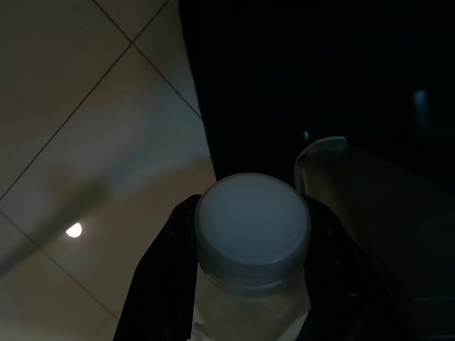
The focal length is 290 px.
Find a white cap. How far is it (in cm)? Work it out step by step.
Pixel: (253, 218)
Edge pixels: (253, 173), (253, 294)
Apparent span = 294 − 173 = 121 px
Actual span ≈ 4.0 cm
Distance = focal length × actual span / apparent span = 290 × 4.0 / 121 = 9.6 cm
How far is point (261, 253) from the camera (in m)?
0.082
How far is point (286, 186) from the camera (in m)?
0.101
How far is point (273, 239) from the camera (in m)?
0.084
